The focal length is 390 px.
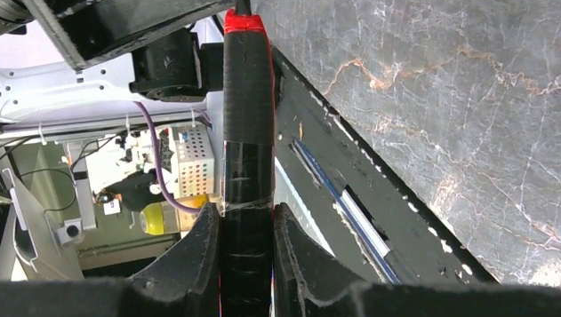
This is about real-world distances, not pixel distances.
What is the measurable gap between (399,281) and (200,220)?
202 mm

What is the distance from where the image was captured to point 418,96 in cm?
23.5

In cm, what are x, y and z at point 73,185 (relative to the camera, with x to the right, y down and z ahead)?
(-45.1, 5.8, 80.3)

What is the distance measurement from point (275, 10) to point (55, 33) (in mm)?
304

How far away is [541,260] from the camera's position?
17.6cm

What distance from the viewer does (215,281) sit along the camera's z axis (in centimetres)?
7.5

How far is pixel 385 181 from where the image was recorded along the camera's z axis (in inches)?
10.94

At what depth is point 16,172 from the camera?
2.326 ft

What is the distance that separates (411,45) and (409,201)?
9.8 centimetres

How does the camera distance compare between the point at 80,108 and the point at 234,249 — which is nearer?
the point at 234,249

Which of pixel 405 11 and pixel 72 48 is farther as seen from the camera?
pixel 405 11

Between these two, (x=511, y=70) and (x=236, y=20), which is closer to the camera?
(x=236, y=20)

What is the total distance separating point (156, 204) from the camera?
0.775 meters

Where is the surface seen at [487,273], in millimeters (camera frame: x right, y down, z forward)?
(108, 60, 206)

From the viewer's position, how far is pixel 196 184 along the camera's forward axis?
0.854 meters

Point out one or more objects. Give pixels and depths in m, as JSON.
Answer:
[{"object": "handle", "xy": [245, 130], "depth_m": 0.124}]

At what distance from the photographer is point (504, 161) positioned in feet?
0.615

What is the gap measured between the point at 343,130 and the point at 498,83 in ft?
0.482
